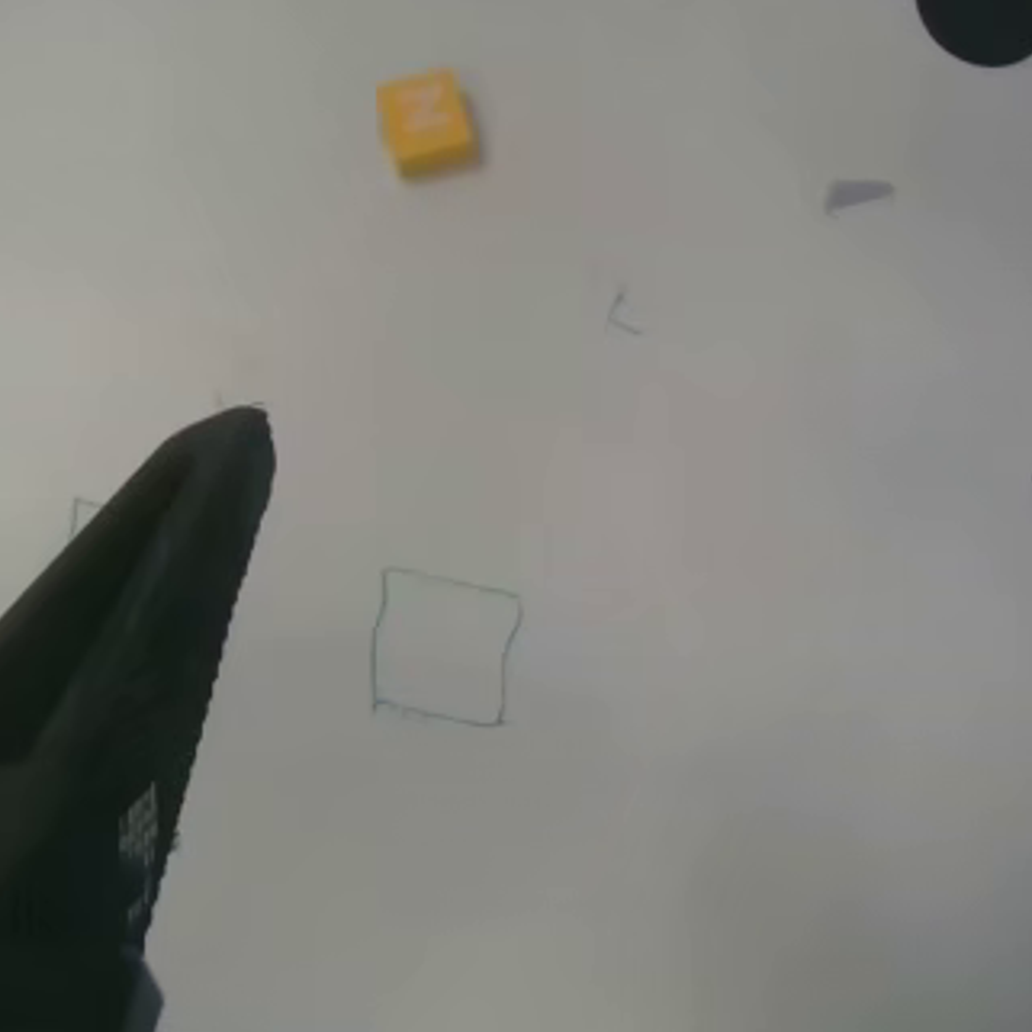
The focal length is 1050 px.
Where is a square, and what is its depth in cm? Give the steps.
Location: (448, 618)
Edge pixels: (431, 718), (455, 579)
Span in pixels = √((455 - 431)² + (718 - 579)²) = 141 px
Physical span ≈ 5.0 cm
Depth = focal length × physical span / span in pixels = 1050 × 5.0 / 141 = 37.2 cm
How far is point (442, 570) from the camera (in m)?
0.373
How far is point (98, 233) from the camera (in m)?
0.375
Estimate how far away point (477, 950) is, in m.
0.358
